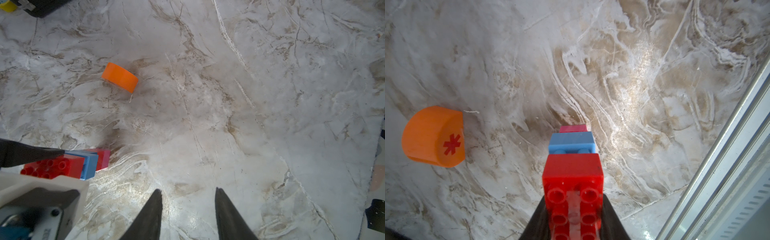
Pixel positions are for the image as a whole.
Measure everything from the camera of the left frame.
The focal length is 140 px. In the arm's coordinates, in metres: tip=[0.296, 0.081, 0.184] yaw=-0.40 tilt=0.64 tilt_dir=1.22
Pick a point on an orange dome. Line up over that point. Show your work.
Orange dome: at (120, 77)
Going straight down, the gripper lands at: (193, 163)
Error right in the image: about -0.139 m
Error up in the image: about 0.149 m
Image right, in the arm's axes = (cos(yaw), sin(yaw)) = (cos(-0.40), sin(-0.40)) = (0.921, -0.389)
Image up, in the arm's axes = (-sin(yaw), cos(yaw)) = (0.389, 0.921)
Move = error right * image right + error up * image up = -0.139 * (0.921, -0.389) + 0.149 * (0.389, 0.921) = (-0.070, 0.191) m
New position = tip + move = (0.296, 0.081) + (-0.070, 0.191) = (0.226, 0.272) m
Length of the move = sqrt((-0.070)^2 + 0.191^2) = 0.203 m
Lined up already (within 0.02 m)? 0.203 >= 0.02, so no
